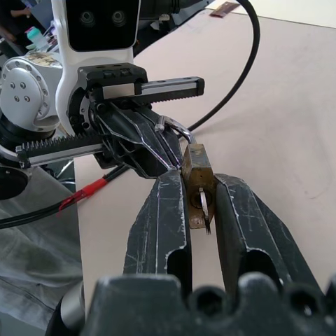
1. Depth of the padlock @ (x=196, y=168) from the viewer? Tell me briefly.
From where the picture was taken, the padlock @ (x=196, y=168) is about 0.090 m away.
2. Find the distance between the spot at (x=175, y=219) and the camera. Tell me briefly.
Relative to the camera, the spot at (x=175, y=219) sits at a depth of 0.067 m.
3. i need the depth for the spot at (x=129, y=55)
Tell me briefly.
The camera sees the spot at (x=129, y=55) at a depth of 0.181 m.
